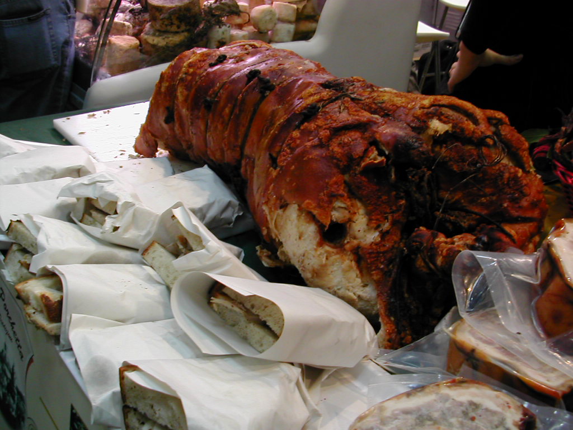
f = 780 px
What's the range from the camera to the roasted porchetta roll at (350, 175) (m)? Round it.
~1.02 metres.
Need depth of the point at (141, 40) from the camera. [m] Round it.
~1.80 metres.
Give me the range from the camera to the packaged sandwich in plastic at (271, 321). [m] Round it.
~0.91 metres.
Using depth, how far is the white cutting board at (105, 130) from the packaged sandwich in plastic at (271, 321) (m)? Round it.
~0.86 metres.
Estimate the distance that separates the bread sandwich at (248, 316) and the roasted porchetta roll at (350, 175). [m] Round it.
~0.23 metres.
